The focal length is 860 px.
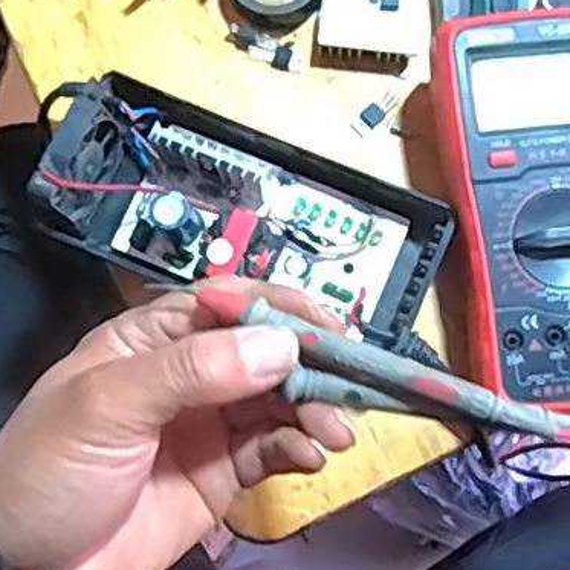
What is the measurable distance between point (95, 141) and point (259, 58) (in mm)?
97

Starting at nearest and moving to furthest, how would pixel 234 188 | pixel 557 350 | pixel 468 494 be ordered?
pixel 557 350
pixel 234 188
pixel 468 494

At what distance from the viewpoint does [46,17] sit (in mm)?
455

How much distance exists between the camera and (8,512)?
277 millimetres

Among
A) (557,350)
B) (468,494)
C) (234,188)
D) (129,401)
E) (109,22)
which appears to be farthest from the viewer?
(468,494)

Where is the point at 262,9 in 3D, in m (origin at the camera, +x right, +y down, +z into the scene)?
(-0.011, -0.141, 0.438)

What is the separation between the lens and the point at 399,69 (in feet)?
1.434

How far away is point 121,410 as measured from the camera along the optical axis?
27.5 centimetres

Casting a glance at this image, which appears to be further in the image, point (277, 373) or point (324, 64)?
point (324, 64)

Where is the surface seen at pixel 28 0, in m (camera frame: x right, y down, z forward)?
(-0.133, -0.149, 0.457)

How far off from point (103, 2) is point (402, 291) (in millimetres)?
219

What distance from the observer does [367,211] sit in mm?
409

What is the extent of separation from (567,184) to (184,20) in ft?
0.708

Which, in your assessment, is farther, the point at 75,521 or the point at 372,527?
the point at 372,527

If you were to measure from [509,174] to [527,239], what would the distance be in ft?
0.099

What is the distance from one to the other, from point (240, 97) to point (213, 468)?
20.3 cm

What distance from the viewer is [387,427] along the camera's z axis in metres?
0.403

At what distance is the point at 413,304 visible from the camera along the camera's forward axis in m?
0.389

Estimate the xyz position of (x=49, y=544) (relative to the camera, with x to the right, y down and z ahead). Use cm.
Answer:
(-7.3, 8.1, 28.1)

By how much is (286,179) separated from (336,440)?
169mm

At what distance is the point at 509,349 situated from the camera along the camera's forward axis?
369mm

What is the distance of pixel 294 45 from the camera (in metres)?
0.441

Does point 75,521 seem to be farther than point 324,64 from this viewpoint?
No
